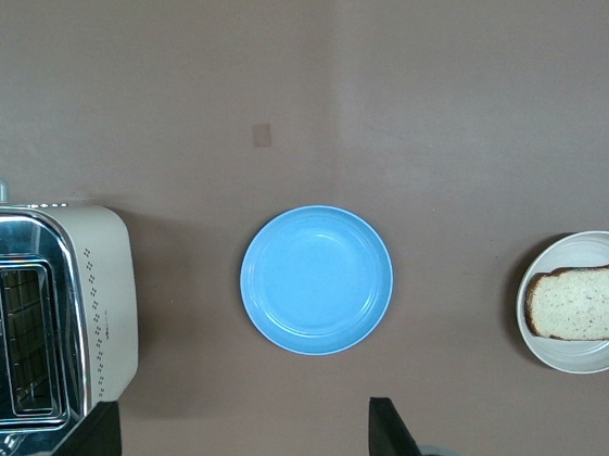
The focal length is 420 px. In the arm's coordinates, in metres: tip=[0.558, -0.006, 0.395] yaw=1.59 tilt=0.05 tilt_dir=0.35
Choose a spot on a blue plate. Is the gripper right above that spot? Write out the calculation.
Blue plate: at (317, 271)
Going straight down, the gripper lands at: (260, 256)
Error right in the image ~ 0.075 m
Error up in the image ~ -0.023 m
Image right, in the arm's axes = (cos(yaw), sin(yaw)) = (cos(1.59), sin(1.59)) = (-0.019, 1.000)
Image up, in the arm's axes = (-sin(yaw), cos(yaw)) = (-1.000, -0.019)
Move = error right * image right + error up * image up = 0.075 * (-0.019, 1.000) + (-0.023) * (-1.000, -0.019) = (0.022, 0.075) m
Goal = tip + move = (0.558, -0.006) + (0.022, 0.075) = (0.580, 0.069) m
Distance to move = sqrt(0.022**2 + 0.075**2) = 0.078 m
Lined up (within 0.02 m)? 0.078 >= 0.02, so no
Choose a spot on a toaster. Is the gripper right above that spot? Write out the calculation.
Toaster: at (51, 264)
Going straight down, the gripper lands at: (260, 256)
Error right in the image ~ -0.184 m
Error up in the image ~ 0.025 m
Image right, in the arm's axes = (cos(yaw), sin(yaw)) = (cos(1.59), sin(1.59)) = (-0.019, 1.000)
Image up, in the arm's axes = (-sin(yaw), cos(yaw)) = (-1.000, -0.019)
Move = error right * image right + error up * image up = -0.184 * (-0.019, 1.000) + 0.025 * (-1.000, -0.019) = (-0.022, -0.184) m
Goal = tip + move = (0.558, -0.006) + (-0.022, -0.184) = (0.536, -0.190) m
Distance to move = sqrt((-0.022)**2 + (-0.184)**2) = 0.185 m
Lined up (within 0.02 m)? 0.185 >= 0.02, so no
